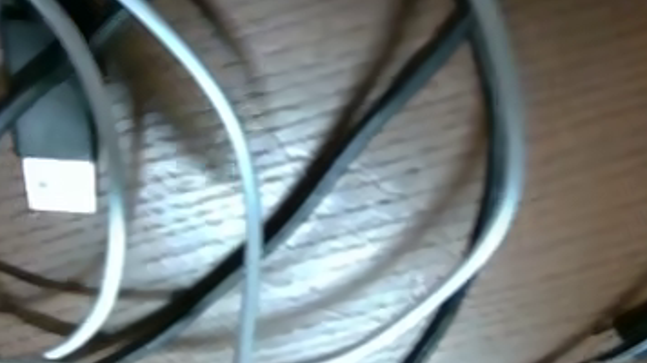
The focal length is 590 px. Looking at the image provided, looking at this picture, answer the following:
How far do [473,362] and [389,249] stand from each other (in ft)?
0.166

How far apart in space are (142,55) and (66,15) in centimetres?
1.6

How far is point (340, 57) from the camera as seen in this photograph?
0.398 feet

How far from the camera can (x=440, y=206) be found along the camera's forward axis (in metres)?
0.140

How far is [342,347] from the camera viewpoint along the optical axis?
0.159 metres

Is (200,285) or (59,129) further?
(200,285)

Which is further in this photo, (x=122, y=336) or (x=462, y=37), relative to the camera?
(x=122, y=336)

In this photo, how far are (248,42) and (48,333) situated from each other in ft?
0.287

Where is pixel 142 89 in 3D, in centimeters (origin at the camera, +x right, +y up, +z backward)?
(-3.5, 1.8, -12.1)

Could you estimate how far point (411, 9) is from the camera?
118 mm

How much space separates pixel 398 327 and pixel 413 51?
7.4 centimetres

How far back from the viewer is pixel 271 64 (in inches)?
4.76

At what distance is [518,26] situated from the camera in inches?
4.78

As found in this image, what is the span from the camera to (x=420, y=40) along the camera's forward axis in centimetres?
12.1

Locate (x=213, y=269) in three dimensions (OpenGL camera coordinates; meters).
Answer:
(-0.026, -0.021, -0.143)

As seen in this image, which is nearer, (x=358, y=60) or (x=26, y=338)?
(x=358, y=60)

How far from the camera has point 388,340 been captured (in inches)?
6.23
